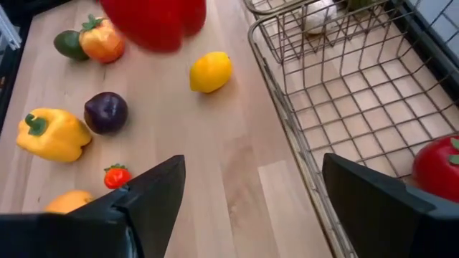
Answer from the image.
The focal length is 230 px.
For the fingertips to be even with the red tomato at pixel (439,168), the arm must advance 3.6 inches.
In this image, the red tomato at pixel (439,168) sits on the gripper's right.
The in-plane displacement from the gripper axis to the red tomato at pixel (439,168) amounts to 7.2 inches right and 2.1 inches down.
